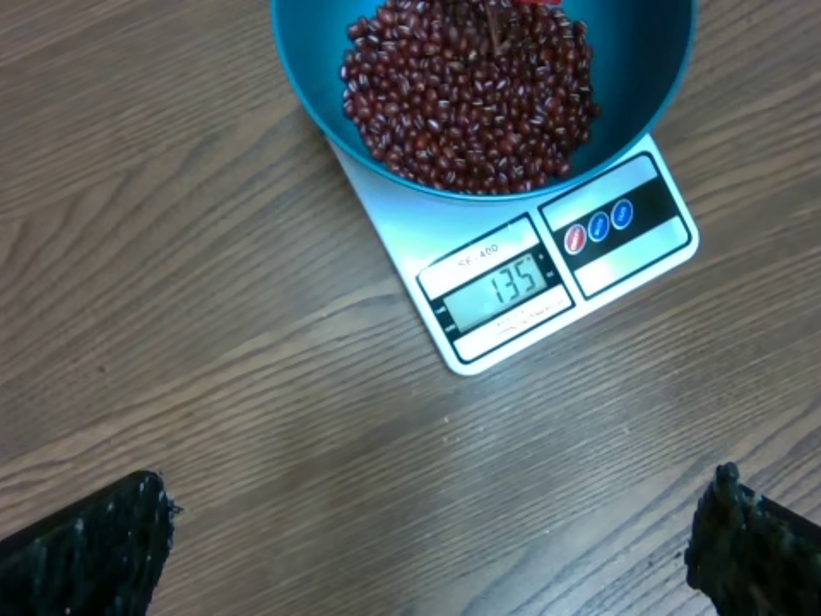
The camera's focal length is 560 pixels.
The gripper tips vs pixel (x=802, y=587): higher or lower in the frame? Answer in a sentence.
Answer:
In the frame, the gripper tips appear higher than pixel (x=802, y=587).
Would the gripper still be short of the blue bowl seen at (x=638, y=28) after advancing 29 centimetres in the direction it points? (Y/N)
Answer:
N
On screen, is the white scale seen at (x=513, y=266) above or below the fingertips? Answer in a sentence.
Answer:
In the picture, the white scale seen at (x=513, y=266) is above the fingertips.
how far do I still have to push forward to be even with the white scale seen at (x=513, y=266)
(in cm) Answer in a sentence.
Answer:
The axial distance from the jaws to the white scale seen at (x=513, y=266) is 20.1 centimetres.
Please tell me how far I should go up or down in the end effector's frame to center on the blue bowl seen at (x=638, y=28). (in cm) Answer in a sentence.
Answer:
The TCP, moving up or down in the gripper frame to center on the blue bowl seen at (x=638, y=28), needs to go 7.7 centimetres up.
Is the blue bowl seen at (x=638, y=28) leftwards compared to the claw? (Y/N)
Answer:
N
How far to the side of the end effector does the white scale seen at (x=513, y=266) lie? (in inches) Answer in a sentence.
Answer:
Lining my fingers up with the white scale seen at (x=513, y=266) takes a sideways move of 1.5 inches to the right.
